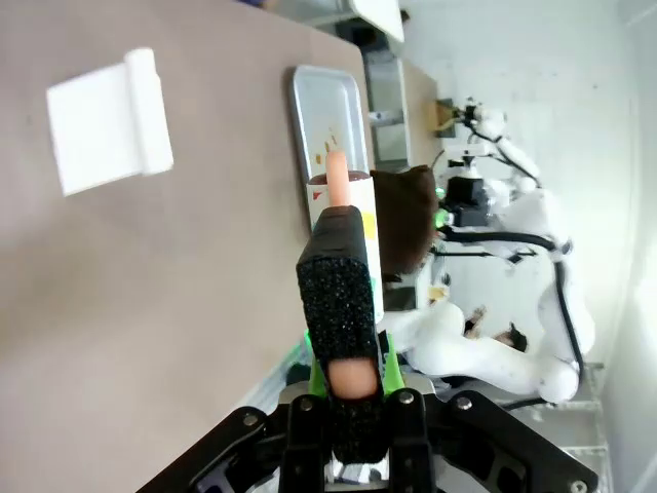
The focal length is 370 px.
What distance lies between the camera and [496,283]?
151.87 inches

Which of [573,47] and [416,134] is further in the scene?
[573,47]

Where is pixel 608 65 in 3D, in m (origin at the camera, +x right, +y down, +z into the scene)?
(2.607, -1.917, 2.489)

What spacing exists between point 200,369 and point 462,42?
3.921 meters

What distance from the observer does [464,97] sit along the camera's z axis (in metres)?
3.370

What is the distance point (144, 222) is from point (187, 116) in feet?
0.477

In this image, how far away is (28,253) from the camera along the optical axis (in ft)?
0.795

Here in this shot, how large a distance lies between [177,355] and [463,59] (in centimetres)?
388.1

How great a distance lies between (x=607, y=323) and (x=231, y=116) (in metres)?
4.230

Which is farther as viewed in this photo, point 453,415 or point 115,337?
point 115,337

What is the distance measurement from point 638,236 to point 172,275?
3.906m

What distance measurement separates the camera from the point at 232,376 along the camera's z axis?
1.673 feet

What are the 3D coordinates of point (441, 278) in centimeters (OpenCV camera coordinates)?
(85.2, 10.7, 290.1)

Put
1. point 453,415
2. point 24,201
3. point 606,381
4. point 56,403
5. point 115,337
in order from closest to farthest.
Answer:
point 453,415 < point 24,201 < point 56,403 < point 115,337 < point 606,381

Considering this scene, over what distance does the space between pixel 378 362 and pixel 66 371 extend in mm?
327

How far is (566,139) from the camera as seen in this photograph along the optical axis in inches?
117.31

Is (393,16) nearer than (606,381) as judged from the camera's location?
Yes

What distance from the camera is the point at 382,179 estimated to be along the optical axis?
1.711ft

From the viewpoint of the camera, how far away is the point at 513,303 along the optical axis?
12.535 ft

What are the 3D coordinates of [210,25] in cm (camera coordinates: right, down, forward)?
(-17.3, -33.3, 42.0)

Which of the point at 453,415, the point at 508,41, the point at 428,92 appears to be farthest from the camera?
the point at 508,41

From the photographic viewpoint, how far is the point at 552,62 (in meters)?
2.793

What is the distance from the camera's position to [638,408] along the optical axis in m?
2.320
